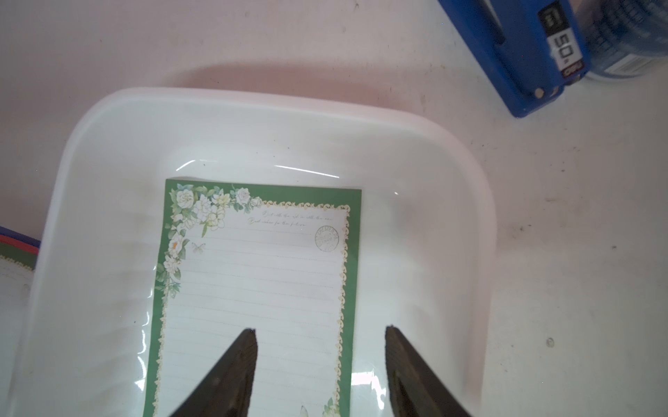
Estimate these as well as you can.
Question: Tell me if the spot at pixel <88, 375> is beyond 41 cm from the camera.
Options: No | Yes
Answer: No

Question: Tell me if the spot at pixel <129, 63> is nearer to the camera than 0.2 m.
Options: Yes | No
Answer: No

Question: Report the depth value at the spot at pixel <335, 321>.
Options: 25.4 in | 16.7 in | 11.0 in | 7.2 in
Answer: 7.2 in

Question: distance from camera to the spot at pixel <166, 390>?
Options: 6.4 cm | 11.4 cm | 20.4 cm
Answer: 20.4 cm

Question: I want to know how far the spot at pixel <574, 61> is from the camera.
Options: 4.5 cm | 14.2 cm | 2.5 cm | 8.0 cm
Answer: 14.2 cm

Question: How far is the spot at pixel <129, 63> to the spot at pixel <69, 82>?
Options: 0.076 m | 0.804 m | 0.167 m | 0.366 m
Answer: 0.076 m

